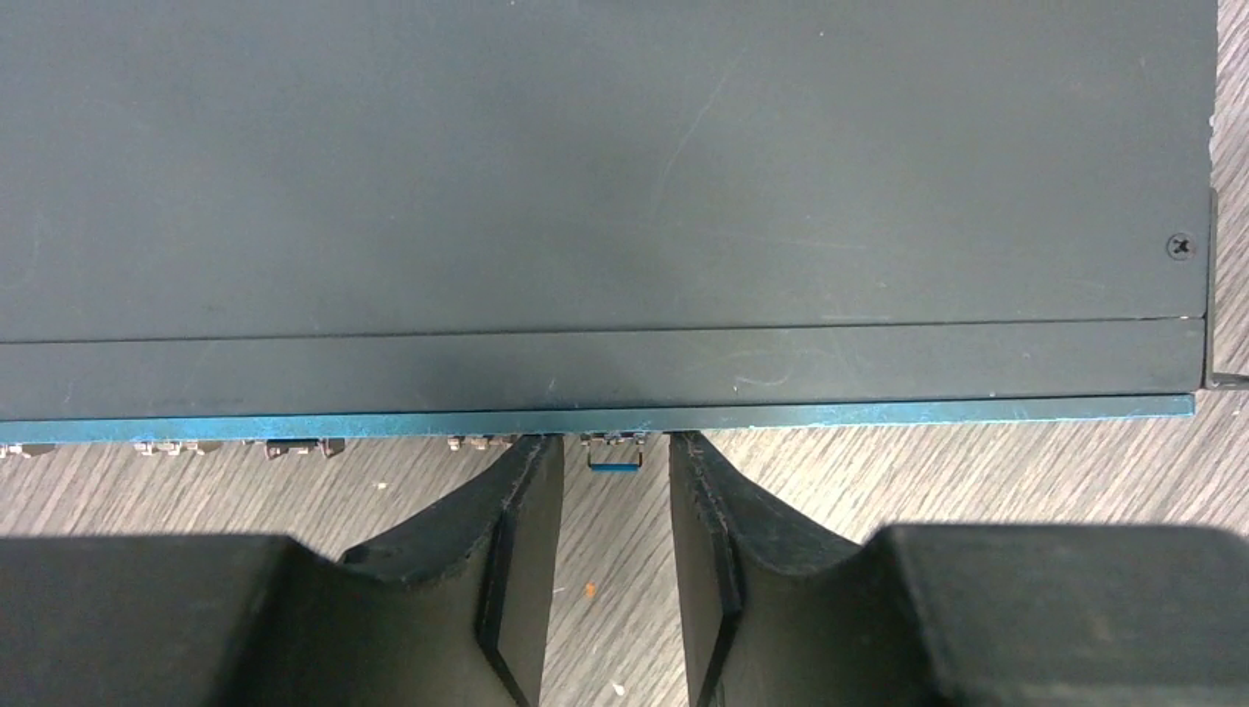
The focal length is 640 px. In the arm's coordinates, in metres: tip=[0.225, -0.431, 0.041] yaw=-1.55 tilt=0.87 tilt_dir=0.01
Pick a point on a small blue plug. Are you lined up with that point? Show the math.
Small blue plug: at (614, 455)
Spot straight below the gripper: (613, 433)
Offset right in the image: about 0.000 m
Offset up in the image: about -0.008 m
Image right, in the arm's axes = (cos(yaw), sin(yaw)) = (cos(-1.55), sin(-1.55)) = (0.021, -1.000)
Image up, in the arm's axes = (-sin(yaw), cos(yaw)) = (1.000, 0.021)
Move = offset right * image right + offset up * image up = 0.000 * (0.021, -1.000) + (-0.008) * (1.000, 0.021) = (-0.008, 0.000) m
New position = tip + move = (0.225, -0.431) + (-0.008, 0.000) = (0.217, -0.431) m
Length of the move = sqrt((-0.008)^2 + 0.000^2) = 0.008 m
Lined up (within 0.02 m)? 0.008 < 0.02, so yes
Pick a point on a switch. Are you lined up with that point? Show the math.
Switch: at (588, 192)
Spot straight below the gripper: (613, 433)
Offset right in the image: about -0.005 m
Offset up in the image: about 0.050 m
Image right, in the arm's axes = (cos(yaw), sin(yaw)) = (cos(-1.55), sin(-1.55)) = (0.021, -1.000)
Image up, in the arm's axes = (-sin(yaw), cos(yaw)) = (1.000, 0.021)
Move = offset right * image right + offset up * image up = -0.005 * (0.021, -1.000) + 0.050 * (1.000, 0.021) = (0.050, 0.006) m
New position = tip + move = (0.225, -0.431) + (0.050, 0.006) = (0.275, -0.425) m
Length of the move = sqrt(0.050^2 + 0.006^2) = 0.050 m
Lined up (within 0.02 m)? 0.050 >= 0.02, so no
